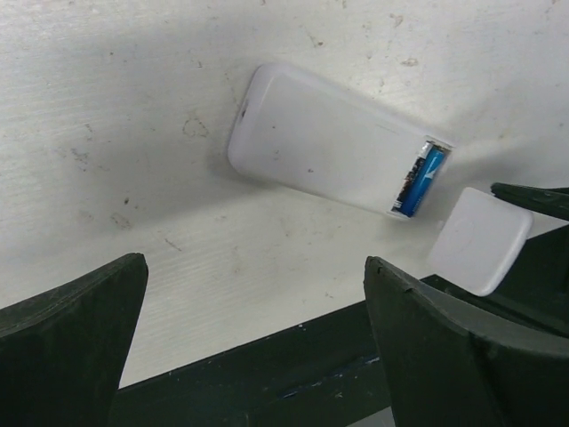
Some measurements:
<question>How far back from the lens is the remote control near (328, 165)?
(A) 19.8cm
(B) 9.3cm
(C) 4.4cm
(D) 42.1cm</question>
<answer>A</answer>
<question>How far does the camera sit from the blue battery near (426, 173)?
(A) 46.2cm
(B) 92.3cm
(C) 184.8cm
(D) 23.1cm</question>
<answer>D</answer>
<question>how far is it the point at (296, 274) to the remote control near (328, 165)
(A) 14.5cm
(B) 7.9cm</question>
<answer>B</answer>
